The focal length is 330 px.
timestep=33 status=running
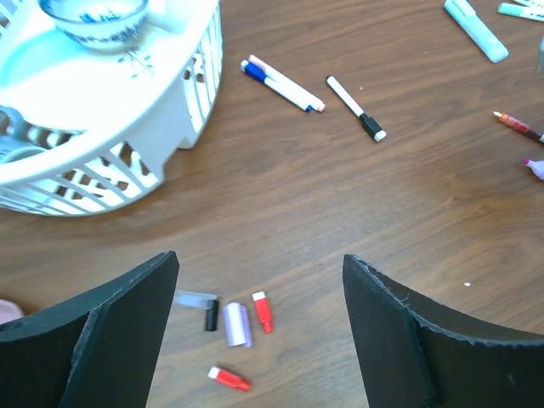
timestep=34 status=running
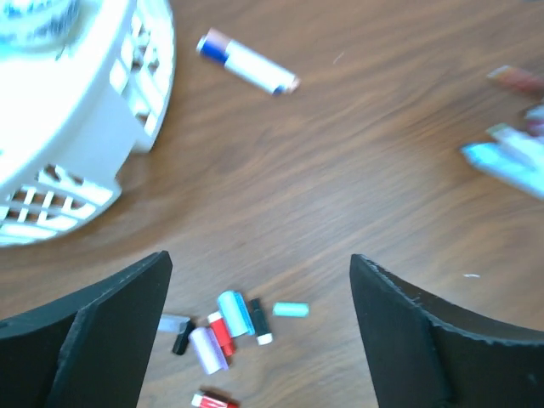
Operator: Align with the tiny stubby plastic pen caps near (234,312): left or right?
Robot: Left for the tiny stubby plastic pen caps near (234,312).
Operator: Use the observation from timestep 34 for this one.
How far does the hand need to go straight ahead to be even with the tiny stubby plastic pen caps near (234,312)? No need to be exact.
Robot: Approximately 47 mm.
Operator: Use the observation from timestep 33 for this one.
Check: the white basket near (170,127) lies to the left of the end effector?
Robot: Yes.
